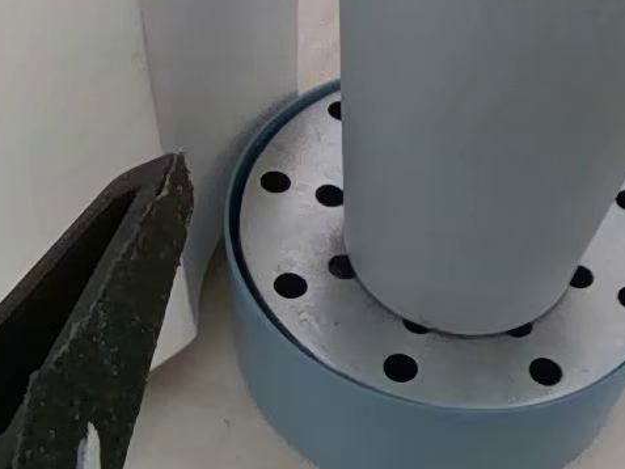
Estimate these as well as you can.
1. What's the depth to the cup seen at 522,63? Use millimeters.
141 mm, roughly.
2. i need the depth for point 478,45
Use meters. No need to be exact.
Depth: 0.14 m.
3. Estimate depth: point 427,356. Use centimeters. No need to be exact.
I'd estimate 21 cm.
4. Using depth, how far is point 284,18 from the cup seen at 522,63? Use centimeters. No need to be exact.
Approximately 12 cm.
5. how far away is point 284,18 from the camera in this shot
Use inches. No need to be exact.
10 in from the camera.
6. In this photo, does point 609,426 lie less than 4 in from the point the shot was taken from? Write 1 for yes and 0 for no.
0
